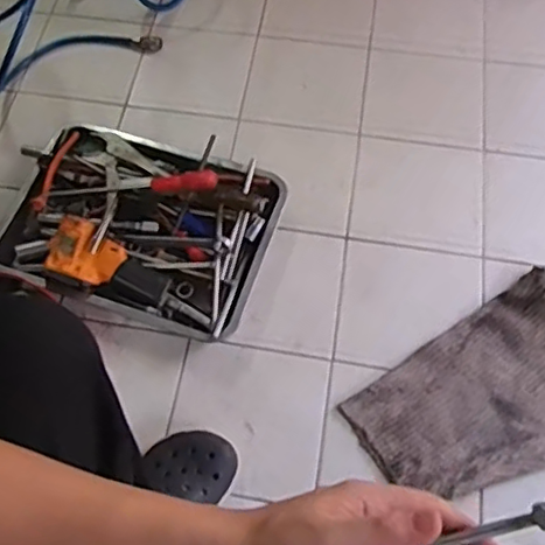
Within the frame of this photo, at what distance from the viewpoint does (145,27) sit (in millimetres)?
1251

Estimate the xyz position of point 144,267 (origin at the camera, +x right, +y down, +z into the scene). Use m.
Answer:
(-0.179, -0.007, 0.958)

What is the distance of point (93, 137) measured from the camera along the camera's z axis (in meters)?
1.057

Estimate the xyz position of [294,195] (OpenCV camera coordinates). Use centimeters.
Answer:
(3.2, -11.8, 106.6)

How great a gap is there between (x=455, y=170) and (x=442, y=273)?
18.9cm

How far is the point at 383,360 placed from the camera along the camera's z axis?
96.7cm

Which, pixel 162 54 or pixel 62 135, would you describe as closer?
pixel 62 135

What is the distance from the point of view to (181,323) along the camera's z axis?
38.14 inches

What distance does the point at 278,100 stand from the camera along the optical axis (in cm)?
117.9

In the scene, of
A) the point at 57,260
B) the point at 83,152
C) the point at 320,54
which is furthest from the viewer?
the point at 320,54

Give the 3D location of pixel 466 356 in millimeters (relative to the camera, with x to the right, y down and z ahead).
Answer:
(256, 111, 971)

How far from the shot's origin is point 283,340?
3.187 ft

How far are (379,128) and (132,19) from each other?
1.632ft

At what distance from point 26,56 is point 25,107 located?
11.0 cm

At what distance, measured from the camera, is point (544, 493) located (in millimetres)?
891

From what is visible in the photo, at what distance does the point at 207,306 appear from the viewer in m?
0.983

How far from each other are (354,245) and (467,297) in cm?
17.3

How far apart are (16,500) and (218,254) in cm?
62.7

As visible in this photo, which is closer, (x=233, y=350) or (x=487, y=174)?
(x=233, y=350)

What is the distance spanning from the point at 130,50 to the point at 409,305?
2.179 ft

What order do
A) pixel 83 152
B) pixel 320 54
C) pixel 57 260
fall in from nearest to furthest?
pixel 57 260
pixel 83 152
pixel 320 54

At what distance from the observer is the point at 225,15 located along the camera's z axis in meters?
1.262
